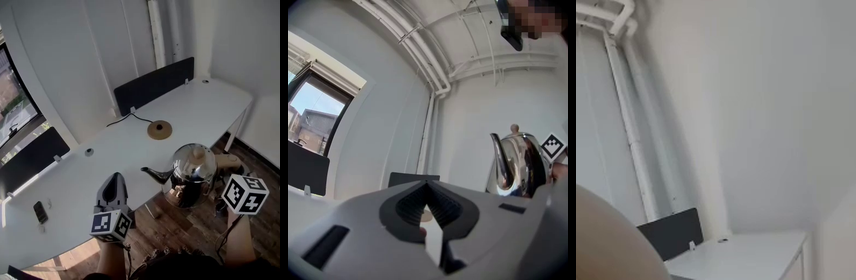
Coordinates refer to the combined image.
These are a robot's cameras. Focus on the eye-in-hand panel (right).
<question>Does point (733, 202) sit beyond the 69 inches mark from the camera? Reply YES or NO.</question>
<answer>NO</answer>
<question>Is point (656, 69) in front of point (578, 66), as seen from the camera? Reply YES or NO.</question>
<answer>NO</answer>
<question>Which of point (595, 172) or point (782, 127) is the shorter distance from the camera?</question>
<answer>point (595, 172)</answer>
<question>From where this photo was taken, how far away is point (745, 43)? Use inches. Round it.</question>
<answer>49 inches</answer>
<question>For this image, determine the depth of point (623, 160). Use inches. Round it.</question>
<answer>43 inches</answer>
